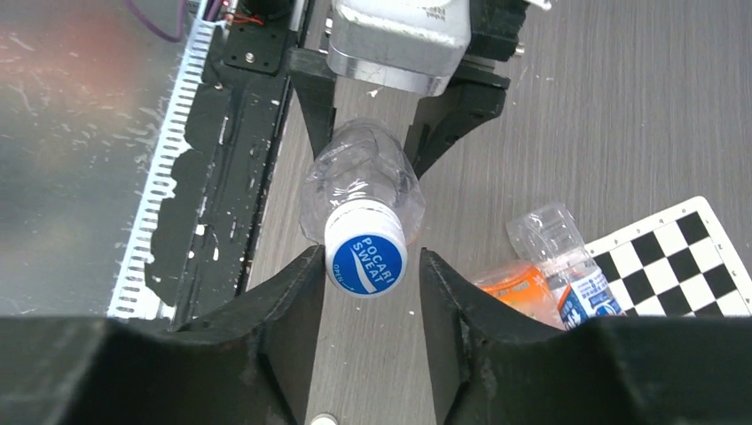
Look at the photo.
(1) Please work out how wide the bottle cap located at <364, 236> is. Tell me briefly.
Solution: 2.9 cm, roughly.
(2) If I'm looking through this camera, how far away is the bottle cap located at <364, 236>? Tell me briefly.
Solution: 13.3 cm from the camera.
